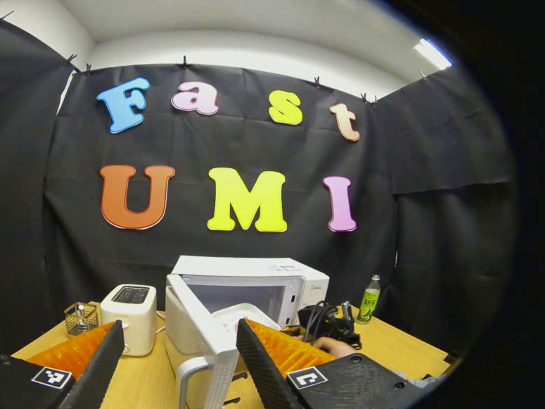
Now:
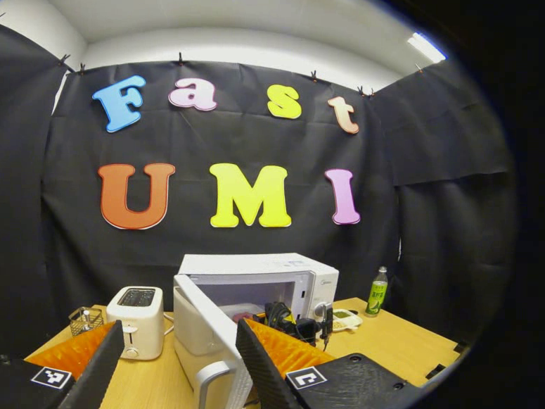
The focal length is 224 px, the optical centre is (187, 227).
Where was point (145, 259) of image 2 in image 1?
[142, 258]
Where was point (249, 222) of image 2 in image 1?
[245, 226]
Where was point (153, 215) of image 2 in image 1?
[152, 215]
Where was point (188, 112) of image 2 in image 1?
[190, 116]
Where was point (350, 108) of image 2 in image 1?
[352, 115]
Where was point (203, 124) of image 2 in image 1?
[204, 128]
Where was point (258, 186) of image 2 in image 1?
[256, 191]
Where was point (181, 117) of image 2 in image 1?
[183, 120]
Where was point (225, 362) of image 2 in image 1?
[204, 357]
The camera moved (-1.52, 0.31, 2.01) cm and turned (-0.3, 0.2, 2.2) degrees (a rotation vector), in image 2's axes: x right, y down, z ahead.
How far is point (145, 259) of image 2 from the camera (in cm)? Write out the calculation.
Same point in image 1: (142, 258)
Lens distortion: too large to triangulate
Depth by eye ≈ 83.5 cm
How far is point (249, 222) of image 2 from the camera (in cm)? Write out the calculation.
Same point in image 1: (245, 226)
Lens distortion: small
Without the rotation = (245, 226) rotated by (0.3, -0.2, -2.2) degrees = (244, 223)
Disparity in x = 244 - 249 = -5 px, too small to triangulate
Depth by eye ≈ 86.5 cm
